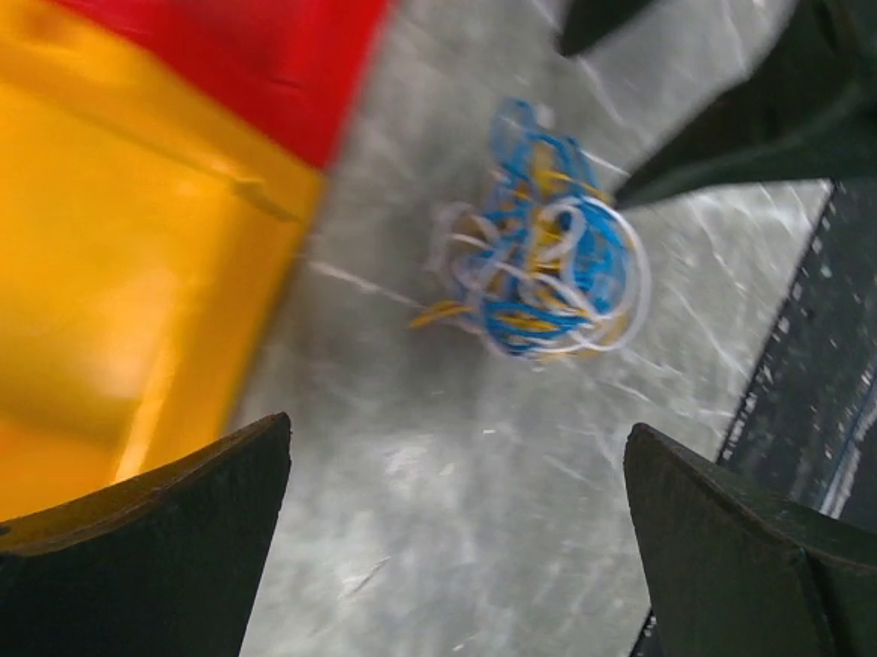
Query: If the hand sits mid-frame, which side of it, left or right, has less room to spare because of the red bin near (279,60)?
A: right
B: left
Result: B
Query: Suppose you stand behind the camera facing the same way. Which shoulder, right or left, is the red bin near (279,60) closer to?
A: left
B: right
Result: A
